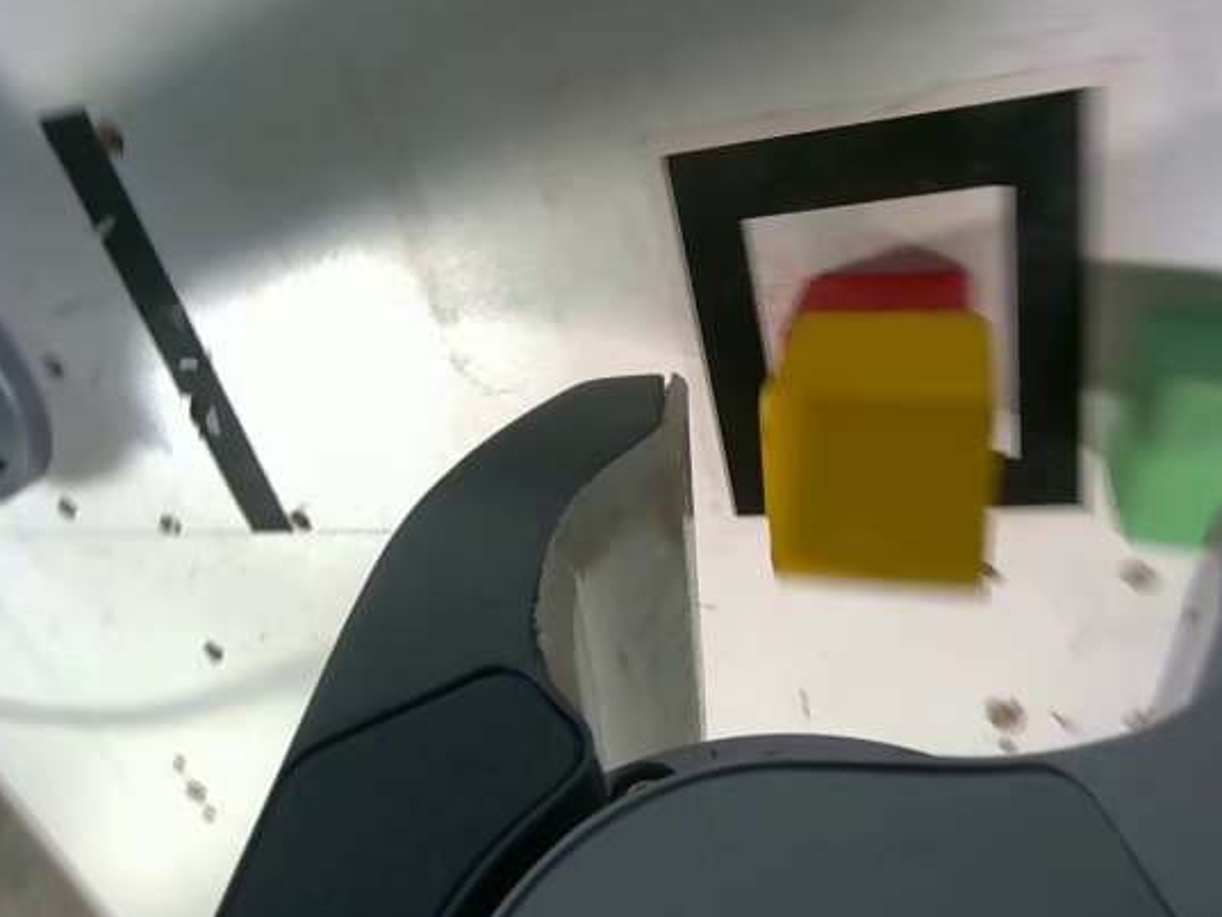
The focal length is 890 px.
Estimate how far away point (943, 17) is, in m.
0.188
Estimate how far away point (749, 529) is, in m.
0.269
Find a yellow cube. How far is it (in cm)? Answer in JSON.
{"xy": [884, 444], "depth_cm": 16.2}
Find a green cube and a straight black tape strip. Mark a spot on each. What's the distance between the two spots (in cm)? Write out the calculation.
Green cube: pixel (1207, 397), depth ≈ 17.5 cm
Straight black tape strip: pixel (167, 321), depth ≈ 29.0 cm
Offset in the image plane ≈ 27.5 cm
Depth offset = 29.0 - 17.5 = 11.5 cm
Distance = sqrt(offset in the image plane^2 + depth offset^2) = sqrt(27.5^2 + 11.5^2) = 29.8 cm
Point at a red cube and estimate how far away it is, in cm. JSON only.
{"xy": [884, 287], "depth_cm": 21.3}
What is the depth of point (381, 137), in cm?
23.7
